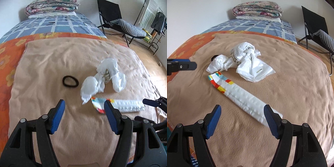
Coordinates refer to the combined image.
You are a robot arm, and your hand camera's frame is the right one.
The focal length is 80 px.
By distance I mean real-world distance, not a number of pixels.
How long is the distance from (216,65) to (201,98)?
0.317 ft

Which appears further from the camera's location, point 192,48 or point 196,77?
point 192,48

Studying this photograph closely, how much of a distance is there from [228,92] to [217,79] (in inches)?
2.07

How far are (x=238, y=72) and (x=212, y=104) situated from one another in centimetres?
9.5

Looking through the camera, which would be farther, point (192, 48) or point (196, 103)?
point (192, 48)

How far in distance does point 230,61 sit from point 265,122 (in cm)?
17.1

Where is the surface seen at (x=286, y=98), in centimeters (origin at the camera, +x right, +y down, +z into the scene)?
(8.9, 3.6, 17.6)

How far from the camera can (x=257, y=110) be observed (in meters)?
0.149

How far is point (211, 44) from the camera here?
325 mm

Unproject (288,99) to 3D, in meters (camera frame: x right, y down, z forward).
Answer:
(0.094, 0.038, 0.175)

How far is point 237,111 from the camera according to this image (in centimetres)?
15.7

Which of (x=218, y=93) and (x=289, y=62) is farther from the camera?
(x=289, y=62)

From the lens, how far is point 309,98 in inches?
6.91

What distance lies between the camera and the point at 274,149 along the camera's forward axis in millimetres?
111

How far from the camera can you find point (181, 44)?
19.55 inches

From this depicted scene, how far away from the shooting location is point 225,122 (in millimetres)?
143

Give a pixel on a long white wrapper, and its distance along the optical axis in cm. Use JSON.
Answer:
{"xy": [244, 97], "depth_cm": 16.5}

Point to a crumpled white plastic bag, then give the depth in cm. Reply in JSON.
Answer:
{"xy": [250, 63], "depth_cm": 19.3}

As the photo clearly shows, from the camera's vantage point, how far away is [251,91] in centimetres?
18.6
